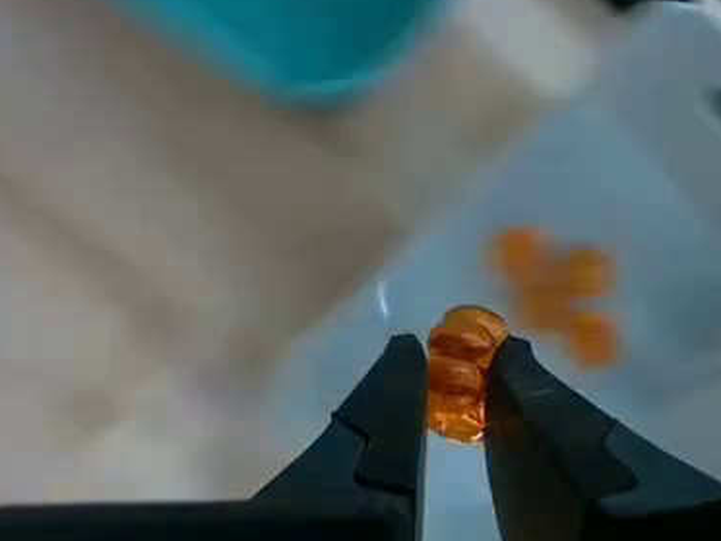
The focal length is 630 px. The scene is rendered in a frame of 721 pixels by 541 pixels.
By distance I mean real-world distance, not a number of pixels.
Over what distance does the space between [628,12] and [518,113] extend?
70 mm

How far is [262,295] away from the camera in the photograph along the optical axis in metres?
0.263

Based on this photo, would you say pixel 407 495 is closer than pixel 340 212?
Yes

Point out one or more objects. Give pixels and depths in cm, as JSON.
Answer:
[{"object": "orange trinket", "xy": [464, 369], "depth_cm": 9.9}]

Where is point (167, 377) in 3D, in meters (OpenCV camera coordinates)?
(-0.077, 0.043, 0.260)

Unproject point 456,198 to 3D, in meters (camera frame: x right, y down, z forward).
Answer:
(0.042, -0.031, 0.268)

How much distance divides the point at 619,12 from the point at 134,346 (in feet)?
0.842

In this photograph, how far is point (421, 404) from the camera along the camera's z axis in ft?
0.260

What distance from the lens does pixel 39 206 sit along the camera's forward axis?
10.18 inches

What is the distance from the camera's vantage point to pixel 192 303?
0.261 meters

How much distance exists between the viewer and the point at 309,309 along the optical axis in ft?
0.867

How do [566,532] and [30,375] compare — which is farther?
[30,375]

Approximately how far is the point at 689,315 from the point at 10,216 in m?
0.287

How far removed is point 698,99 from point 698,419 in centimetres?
12.2

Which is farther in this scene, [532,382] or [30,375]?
[30,375]

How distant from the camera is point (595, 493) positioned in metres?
0.059

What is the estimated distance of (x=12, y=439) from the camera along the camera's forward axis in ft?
0.837

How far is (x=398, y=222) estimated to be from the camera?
0.879 ft
